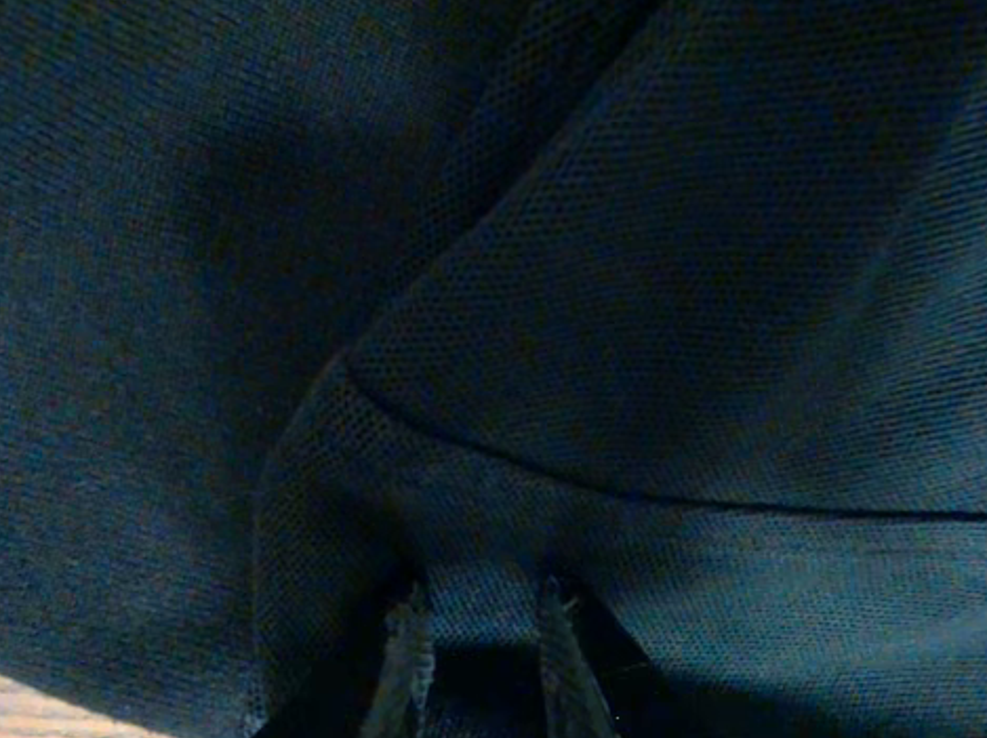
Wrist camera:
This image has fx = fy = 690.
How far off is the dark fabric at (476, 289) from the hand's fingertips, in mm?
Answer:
44
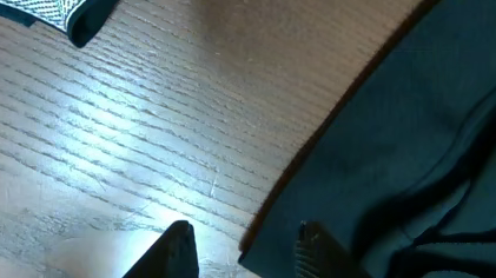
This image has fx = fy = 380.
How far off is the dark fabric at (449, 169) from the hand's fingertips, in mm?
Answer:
150
